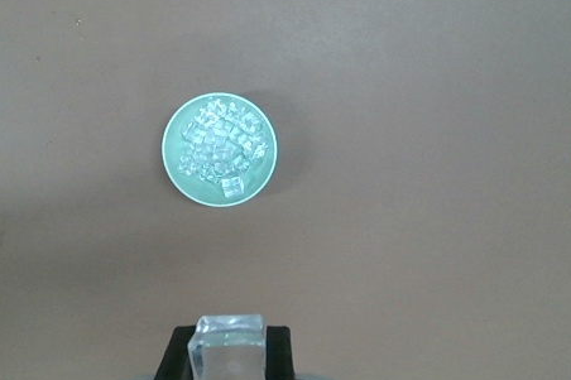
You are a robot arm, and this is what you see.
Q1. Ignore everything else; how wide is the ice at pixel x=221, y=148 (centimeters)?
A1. 9.5 cm.

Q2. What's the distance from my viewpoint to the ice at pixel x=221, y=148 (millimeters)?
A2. 589 mm.

